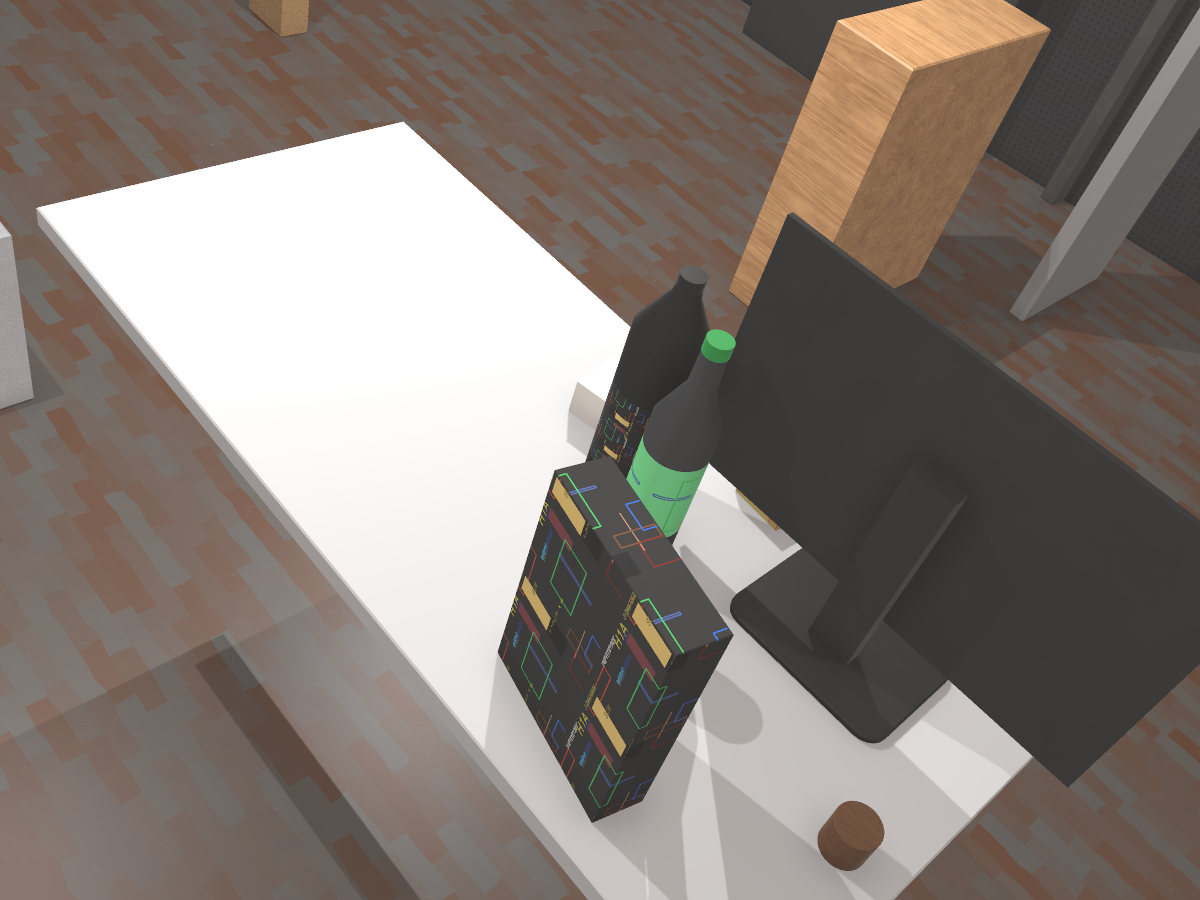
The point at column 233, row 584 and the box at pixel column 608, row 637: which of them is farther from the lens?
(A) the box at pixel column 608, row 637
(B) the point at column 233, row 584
(B) the point at column 233, row 584
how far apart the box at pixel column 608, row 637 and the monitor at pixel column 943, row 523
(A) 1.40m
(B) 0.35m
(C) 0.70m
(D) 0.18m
(B) 0.35m
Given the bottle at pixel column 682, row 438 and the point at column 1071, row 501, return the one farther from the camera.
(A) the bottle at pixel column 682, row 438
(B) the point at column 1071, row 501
(A) the bottle at pixel column 682, row 438
